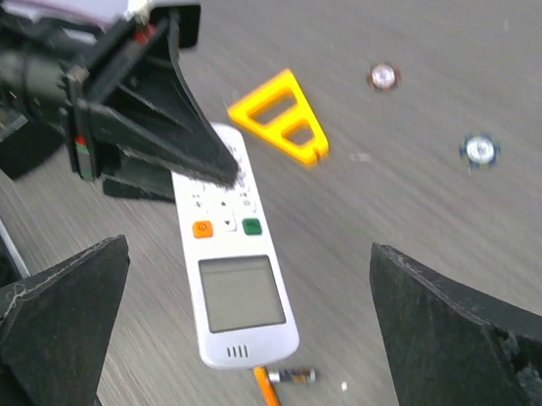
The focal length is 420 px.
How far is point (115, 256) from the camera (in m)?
0.14
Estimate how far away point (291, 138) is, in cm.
50.5
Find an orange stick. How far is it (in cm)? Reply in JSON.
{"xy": [268, 392], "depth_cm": 37.9}
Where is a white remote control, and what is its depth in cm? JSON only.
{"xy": [245, 322], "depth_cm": 18.9}
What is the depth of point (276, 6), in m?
0.62
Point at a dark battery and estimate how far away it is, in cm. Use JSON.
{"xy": [288, 376], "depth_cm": 38.4}
